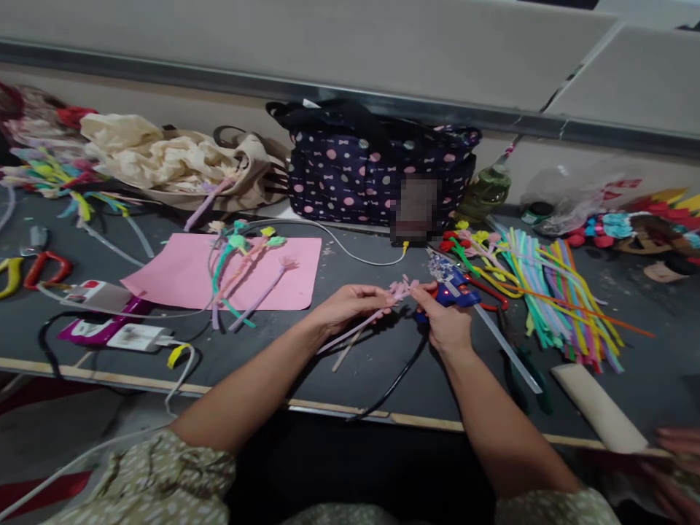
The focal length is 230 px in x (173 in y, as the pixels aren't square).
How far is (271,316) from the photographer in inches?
15.69

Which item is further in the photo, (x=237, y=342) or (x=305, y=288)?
(x=305, y=288)

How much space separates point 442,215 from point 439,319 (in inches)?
12.13

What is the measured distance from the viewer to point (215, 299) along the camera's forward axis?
41.4 centimetres

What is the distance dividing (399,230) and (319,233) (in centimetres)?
17.7

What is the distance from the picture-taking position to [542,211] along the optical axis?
0.53m

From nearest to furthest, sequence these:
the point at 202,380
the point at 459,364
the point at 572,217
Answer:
the point at 459,364
the point at 202,380
the point at 572,217

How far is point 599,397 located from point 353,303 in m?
0.38

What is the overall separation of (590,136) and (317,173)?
20.91 inches

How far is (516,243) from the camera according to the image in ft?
1.54

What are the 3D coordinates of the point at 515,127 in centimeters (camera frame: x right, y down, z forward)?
(29.1, -31.6, 37.2)

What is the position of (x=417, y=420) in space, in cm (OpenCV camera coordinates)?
(9.0, 27.8, 29.6)

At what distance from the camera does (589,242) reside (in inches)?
20.07

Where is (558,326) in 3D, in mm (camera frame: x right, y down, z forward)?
(348, 142, 345)

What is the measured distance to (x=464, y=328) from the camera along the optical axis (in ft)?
0.91

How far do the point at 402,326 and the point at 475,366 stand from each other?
0.425 ft

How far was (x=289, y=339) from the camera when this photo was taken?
0.982 ft

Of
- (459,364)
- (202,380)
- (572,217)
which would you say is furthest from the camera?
(572,217)

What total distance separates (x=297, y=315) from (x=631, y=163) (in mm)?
757

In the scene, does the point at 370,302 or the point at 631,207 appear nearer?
the point at 370,302

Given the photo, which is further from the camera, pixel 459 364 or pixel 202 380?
pixel 202 380

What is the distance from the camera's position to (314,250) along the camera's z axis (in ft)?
1.61

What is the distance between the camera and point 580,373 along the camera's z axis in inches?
11.64
